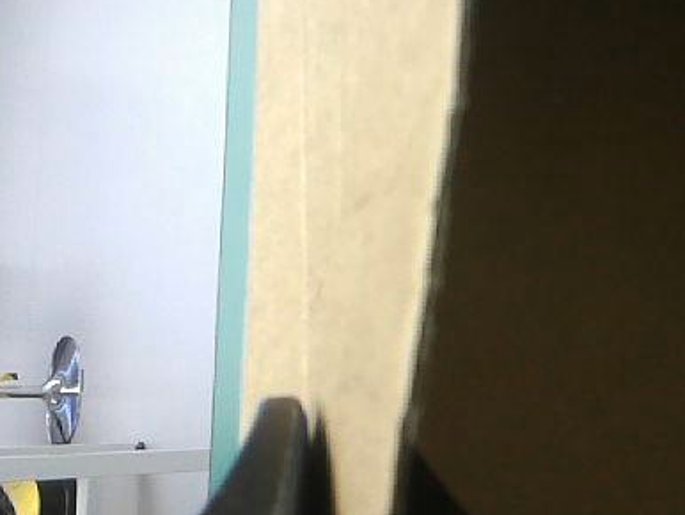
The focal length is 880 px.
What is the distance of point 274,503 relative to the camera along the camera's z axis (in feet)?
0.288

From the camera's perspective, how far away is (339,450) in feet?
0.303

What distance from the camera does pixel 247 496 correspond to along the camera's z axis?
90 millimetres

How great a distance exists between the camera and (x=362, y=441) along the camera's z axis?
0.283 ft

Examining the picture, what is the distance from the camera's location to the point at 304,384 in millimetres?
111

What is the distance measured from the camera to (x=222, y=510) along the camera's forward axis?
8.7cm

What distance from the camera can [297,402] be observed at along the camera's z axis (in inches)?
4.48

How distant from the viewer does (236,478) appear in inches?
3.69
